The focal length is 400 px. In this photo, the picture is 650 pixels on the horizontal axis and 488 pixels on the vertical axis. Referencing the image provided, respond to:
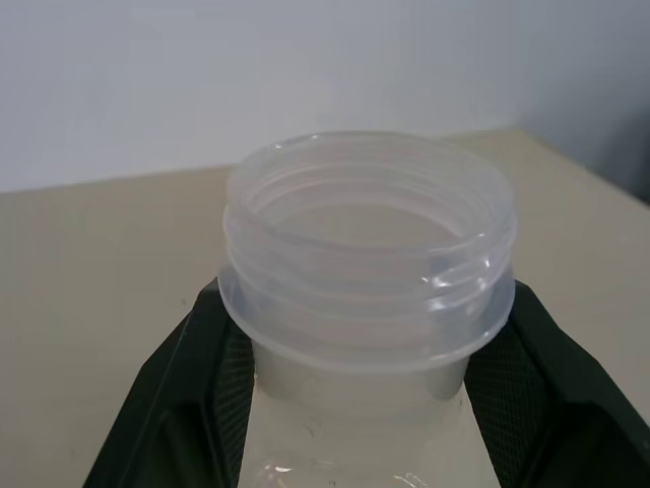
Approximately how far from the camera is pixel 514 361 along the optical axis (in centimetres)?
6.6

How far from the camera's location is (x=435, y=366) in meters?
0.067

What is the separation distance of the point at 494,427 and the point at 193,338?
0.055 m

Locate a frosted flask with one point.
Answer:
(370, 233)

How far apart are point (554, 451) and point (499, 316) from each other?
2.2 cm

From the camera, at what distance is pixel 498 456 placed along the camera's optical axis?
71 millimetres

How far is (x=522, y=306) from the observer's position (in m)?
0.070

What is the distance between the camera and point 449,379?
0.072 meters

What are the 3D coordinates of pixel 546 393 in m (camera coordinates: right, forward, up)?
(0.034, 0.060, -0.023)

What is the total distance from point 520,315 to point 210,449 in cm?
5.5

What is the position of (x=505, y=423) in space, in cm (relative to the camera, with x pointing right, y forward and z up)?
(3.2, 6.9, -3.1)

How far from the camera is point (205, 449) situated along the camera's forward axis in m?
0.061

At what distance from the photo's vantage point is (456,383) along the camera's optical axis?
0.075m

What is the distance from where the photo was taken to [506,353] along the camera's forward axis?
67mm
